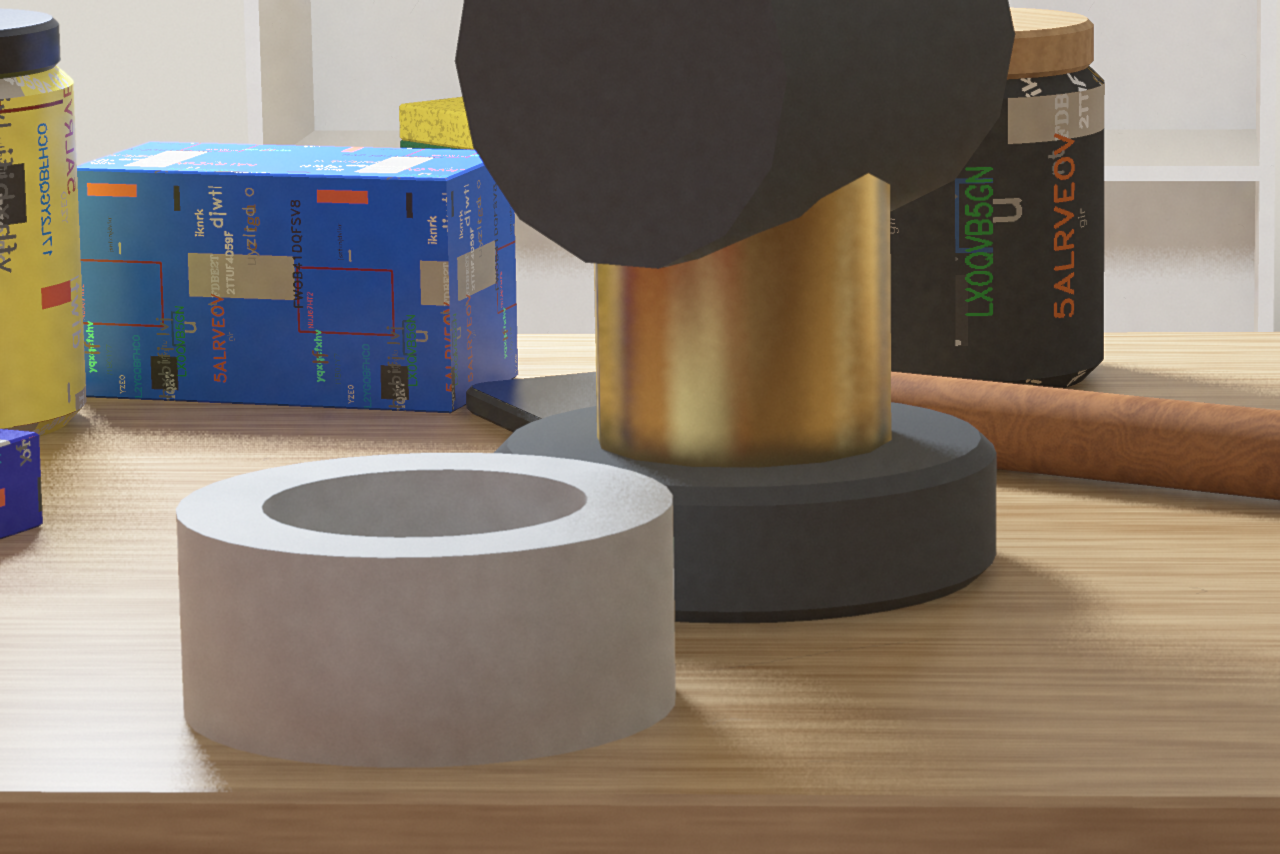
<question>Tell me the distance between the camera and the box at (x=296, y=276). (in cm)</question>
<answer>143.3 cm</answer>
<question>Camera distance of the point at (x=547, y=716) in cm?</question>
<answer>102.6 cm</answer>
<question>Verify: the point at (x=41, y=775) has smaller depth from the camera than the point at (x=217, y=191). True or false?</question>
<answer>True</answer>
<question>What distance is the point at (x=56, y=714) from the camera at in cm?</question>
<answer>107.2 cm</answer>
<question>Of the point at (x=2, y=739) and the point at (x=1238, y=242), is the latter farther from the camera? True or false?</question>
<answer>True</answer>
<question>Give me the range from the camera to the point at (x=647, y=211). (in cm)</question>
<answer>114.1 cm</answer>
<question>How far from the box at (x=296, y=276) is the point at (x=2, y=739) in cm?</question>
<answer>40.2 cm</answer>
